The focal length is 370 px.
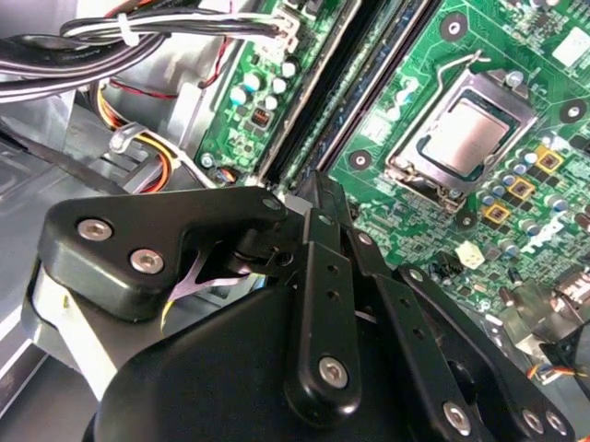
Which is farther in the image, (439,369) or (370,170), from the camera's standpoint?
(370,170)

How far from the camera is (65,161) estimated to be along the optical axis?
0.142 meters

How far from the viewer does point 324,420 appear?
2.41 inches

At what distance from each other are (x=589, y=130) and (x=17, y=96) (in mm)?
252

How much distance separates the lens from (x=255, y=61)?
0.175 metres

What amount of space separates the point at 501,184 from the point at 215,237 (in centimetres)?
16.7

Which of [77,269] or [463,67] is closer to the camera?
[77,269]

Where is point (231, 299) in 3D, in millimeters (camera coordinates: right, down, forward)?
(-47, 62, 278)

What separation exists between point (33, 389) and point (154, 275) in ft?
0.520

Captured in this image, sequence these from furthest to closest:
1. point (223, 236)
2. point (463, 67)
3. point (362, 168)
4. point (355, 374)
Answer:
point (362, 168) → point (463, 67) → point (223, 236) → point (355, 374)

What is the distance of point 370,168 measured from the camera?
203mm

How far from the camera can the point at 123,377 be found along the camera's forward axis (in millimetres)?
57

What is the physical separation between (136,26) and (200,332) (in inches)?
4.30

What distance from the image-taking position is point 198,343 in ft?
0.216

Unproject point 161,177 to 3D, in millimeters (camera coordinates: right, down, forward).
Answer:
(-68, -21, 188)

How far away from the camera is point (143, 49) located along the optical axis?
5.40 inches

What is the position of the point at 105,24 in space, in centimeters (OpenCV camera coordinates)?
(-6.4, -6.6, 12.2)

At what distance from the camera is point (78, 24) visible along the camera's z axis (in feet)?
0.405

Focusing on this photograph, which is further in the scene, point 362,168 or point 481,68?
point 362,168

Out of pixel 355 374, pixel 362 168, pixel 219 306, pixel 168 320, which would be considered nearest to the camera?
pixel 355 374

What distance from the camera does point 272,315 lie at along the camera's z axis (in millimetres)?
80

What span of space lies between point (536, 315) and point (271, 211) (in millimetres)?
197

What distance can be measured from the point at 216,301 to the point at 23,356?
0.145m
